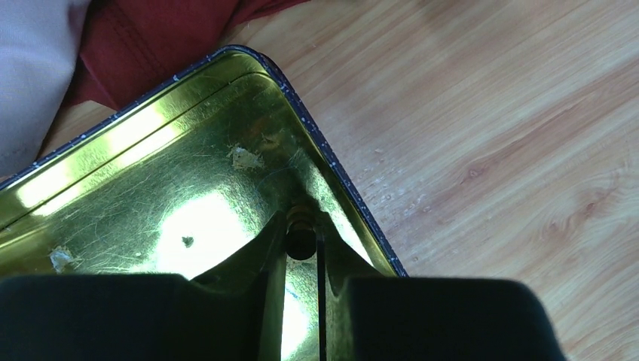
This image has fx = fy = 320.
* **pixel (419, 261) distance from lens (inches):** 7
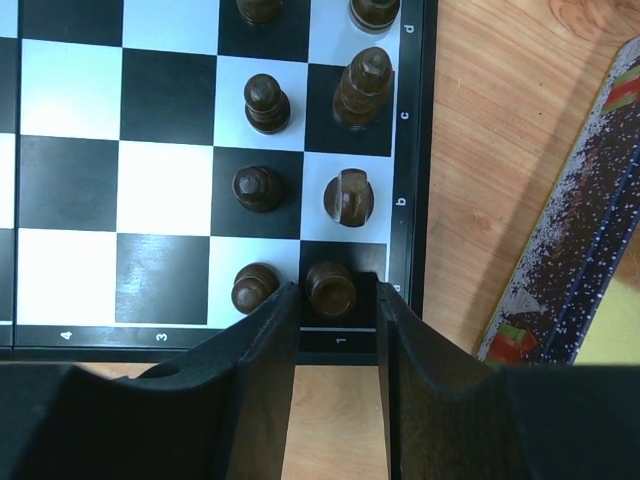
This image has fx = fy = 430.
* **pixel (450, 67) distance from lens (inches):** 7
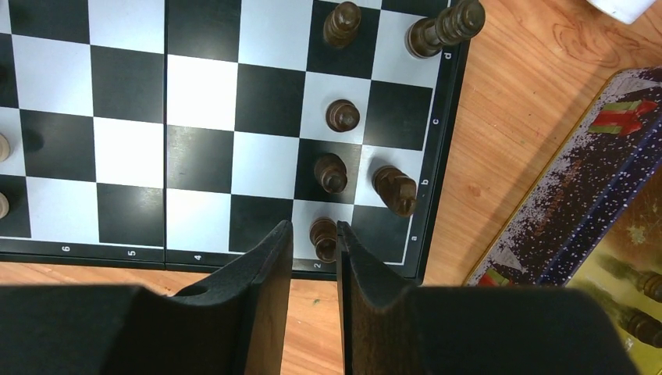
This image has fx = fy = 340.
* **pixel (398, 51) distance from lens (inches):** 6
